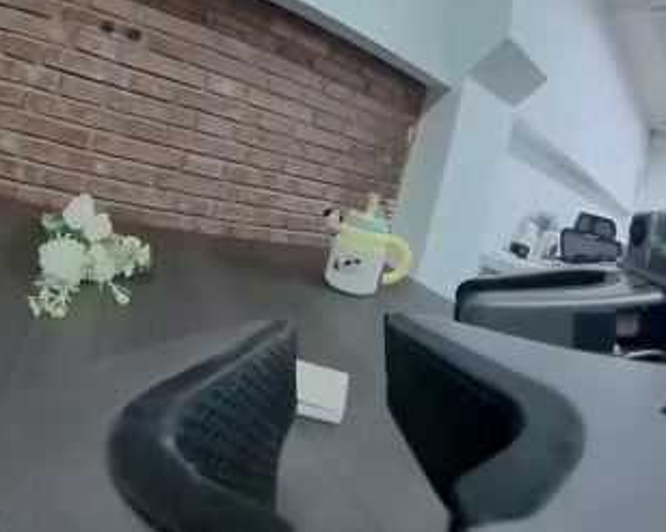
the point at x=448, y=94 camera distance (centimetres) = 107.2
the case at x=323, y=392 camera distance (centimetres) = 35.3
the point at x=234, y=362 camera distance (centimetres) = 8.9
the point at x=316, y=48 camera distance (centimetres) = 86.2
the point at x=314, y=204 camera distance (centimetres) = 109.0
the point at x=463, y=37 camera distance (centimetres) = 96.3
